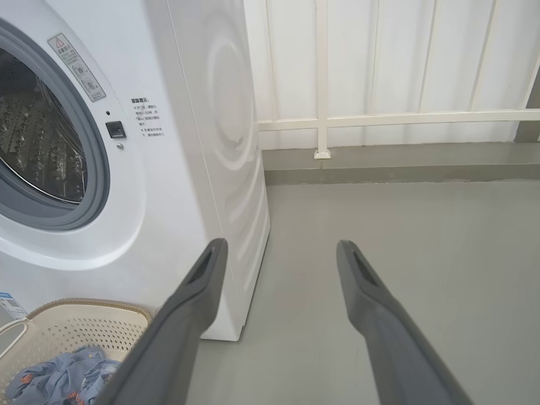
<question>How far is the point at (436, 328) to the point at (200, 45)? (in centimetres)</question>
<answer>65.5 cm</answer>
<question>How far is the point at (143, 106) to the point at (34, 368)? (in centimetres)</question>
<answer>51.8 cm</answer>
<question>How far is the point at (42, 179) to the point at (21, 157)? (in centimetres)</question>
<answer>5.5 cm</answer>
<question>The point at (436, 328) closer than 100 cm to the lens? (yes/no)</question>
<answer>yes</answer>
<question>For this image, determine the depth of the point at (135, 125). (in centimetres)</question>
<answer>32.9 cm</answer>
